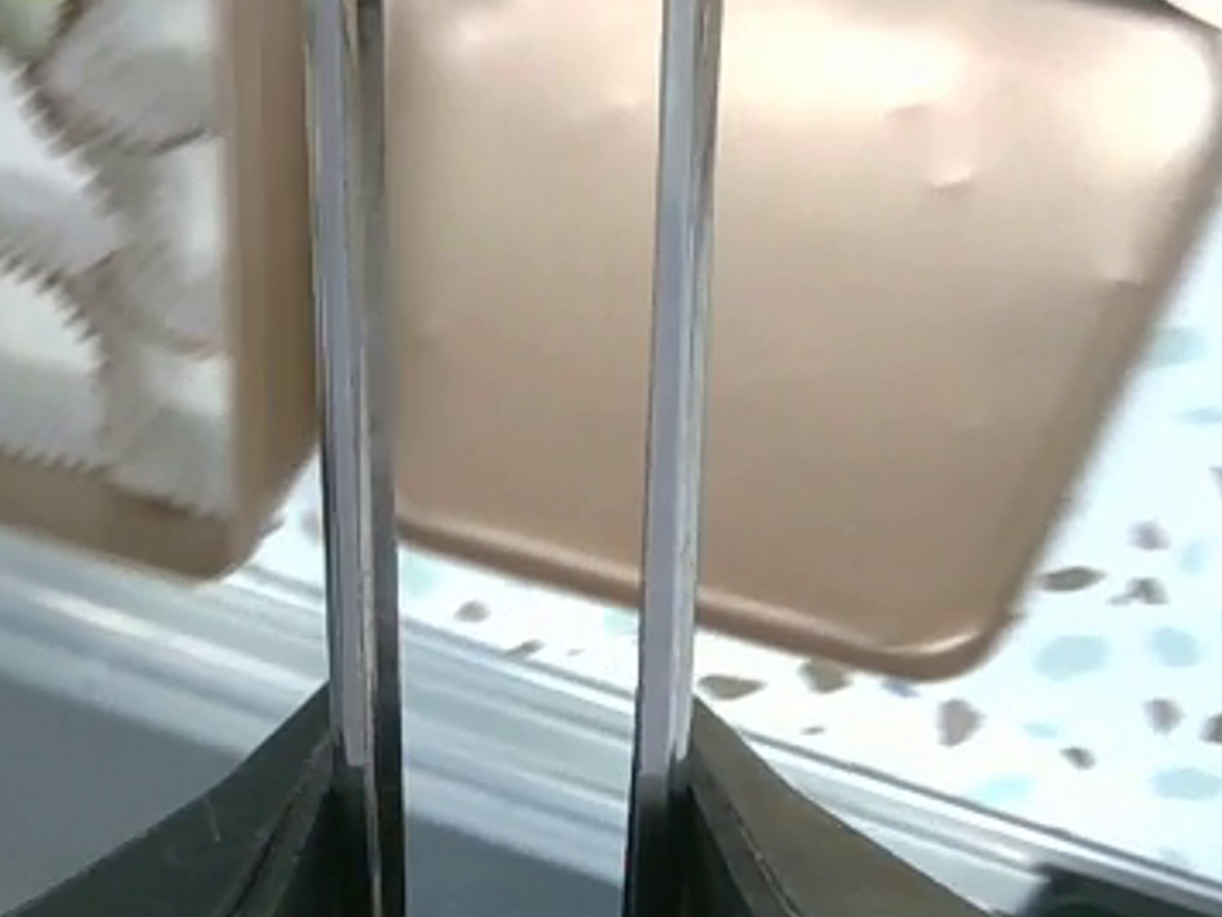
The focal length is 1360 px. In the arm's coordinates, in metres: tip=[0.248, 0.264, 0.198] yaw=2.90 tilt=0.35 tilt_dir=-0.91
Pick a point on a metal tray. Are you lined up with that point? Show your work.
Metal tray: pixel (969, 166)
Spot straight below the gripper: (753, 113)
Offset right in the picture ≈ 0.046 m
Offset up in the picture ≈ -0.007 m
Picture right, in the arm's axes = (cos(yaw), sin(yaw)) = (cos(2.90), sin(2.90)) = (-0.971, 0.239)
Picture up, in the arm's axes = (-sin(yaw), cos(yaw)) = (-0.239, -0.971)
Move = offset right × picture right + offset up × picture up = 0.046 × (-0.971, 0.239) + (-0.007) × (-0.239, -0.971) = (-0.043, 0.018) m
New position = tip + move = (0.248, 0.264) + (-0.043, 0.018) = (0.205, 0.282) m
Length of the move = √((-0.043)² + 0.018²) = 0.047 m
Lined up (within 0.02 m)? 0.047 ≥ 0.02, so no
